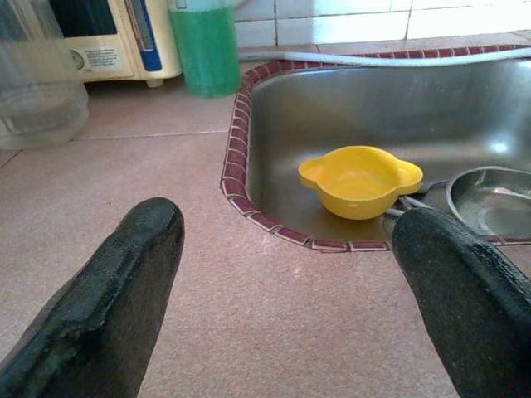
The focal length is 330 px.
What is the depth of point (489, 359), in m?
0.06
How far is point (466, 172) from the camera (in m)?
0.43
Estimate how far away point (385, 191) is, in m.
0.39
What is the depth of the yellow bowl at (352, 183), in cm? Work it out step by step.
Real span ≈ 11.8 cm
Endpoints: (318, 195), (413, 164)
Span in pixels = √((413 - 318)² + (195 - 164)²) = 100 px
Distance from the camera = focal length · real span / span in pixels = 330 · 11.8 / 100 = 38.9 cm
